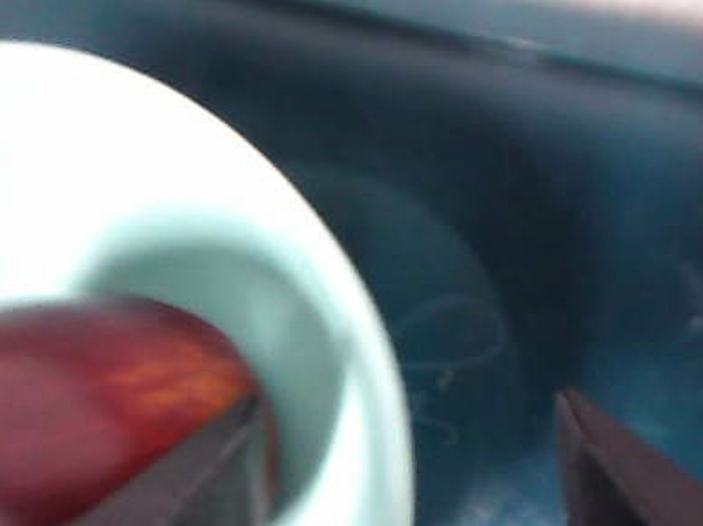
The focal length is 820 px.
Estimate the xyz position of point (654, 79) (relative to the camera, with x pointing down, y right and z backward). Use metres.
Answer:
(-0.032, 0.053, -0.141)

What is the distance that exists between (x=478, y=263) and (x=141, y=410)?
6.6 cm

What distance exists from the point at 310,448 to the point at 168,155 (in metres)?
0.055

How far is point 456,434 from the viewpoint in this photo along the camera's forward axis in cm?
15.2

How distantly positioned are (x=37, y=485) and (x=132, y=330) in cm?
2.8

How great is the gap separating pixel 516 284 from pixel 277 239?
0.044 m

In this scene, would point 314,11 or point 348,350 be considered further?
point 314,11

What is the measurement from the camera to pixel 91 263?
0.153 m

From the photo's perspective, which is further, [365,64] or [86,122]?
[365,64]

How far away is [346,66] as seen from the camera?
0.158 m

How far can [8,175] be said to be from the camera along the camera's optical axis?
0.475 ft

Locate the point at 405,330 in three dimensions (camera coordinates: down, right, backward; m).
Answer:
(0.013, 0.010, -0.155)

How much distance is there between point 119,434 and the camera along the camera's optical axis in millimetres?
113

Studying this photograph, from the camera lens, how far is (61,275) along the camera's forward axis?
0.154 m

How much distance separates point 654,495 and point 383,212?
0.081m

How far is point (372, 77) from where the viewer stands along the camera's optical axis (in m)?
0.157

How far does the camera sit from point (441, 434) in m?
0.152

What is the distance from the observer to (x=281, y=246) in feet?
0.460

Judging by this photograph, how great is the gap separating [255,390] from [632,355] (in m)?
0.065

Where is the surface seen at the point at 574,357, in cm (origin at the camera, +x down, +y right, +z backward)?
(1.7, 4.0, -14.6)
